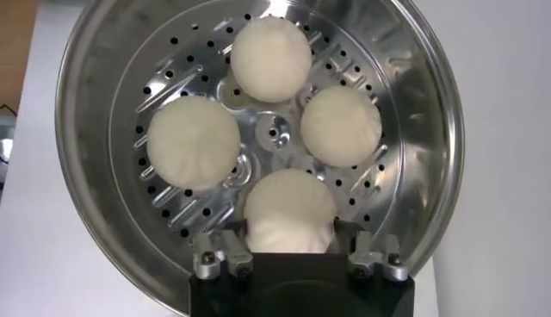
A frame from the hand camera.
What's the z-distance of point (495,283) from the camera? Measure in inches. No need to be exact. 18 inches.
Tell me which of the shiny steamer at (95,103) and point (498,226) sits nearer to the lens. The shiny steamer at (95,103).
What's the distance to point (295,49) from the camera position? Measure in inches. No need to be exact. 10 inches.
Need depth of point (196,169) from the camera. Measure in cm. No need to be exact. 22 centimeters.
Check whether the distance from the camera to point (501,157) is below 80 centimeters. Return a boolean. True
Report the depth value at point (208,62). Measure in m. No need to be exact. 0.27 meters.
